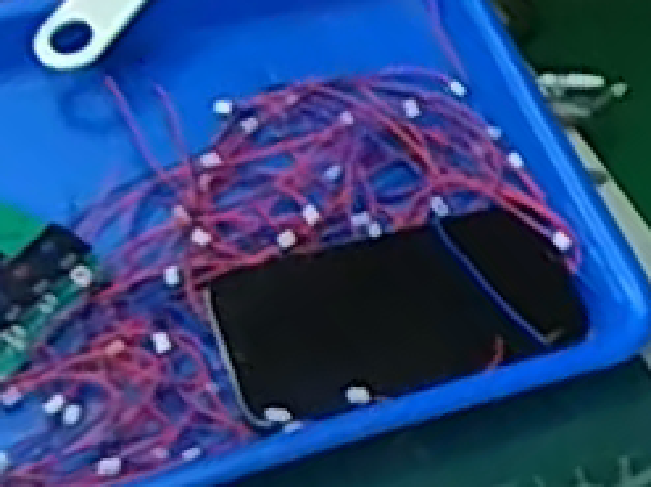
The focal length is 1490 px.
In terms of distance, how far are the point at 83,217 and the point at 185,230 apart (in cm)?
4.3

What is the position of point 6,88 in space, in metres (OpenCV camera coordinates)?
(-0.135, -0.067, 0.658)

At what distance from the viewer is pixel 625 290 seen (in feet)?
1.963

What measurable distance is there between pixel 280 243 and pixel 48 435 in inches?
4.64

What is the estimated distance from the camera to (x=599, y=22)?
74.5 centimetres

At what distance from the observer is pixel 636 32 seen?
0.738 m

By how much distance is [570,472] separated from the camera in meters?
0.557

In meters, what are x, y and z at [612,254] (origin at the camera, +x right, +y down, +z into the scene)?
(0.120, 0.005, 0.612)

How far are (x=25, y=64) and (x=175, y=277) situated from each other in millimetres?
124

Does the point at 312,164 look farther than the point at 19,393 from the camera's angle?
Yes

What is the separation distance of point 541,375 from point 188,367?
5.32 inches

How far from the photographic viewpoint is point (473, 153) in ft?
2.114

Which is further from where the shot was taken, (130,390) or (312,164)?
(312,164)

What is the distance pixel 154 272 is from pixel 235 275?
0.032 meters

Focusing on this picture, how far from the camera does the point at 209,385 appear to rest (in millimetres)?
578

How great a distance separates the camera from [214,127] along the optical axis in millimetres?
649

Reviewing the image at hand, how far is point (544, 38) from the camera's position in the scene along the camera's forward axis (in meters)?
0.738

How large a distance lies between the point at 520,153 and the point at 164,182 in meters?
0.152

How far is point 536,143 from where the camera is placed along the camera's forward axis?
2.097 ft

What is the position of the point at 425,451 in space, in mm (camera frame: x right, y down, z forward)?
(38, 79, 563)
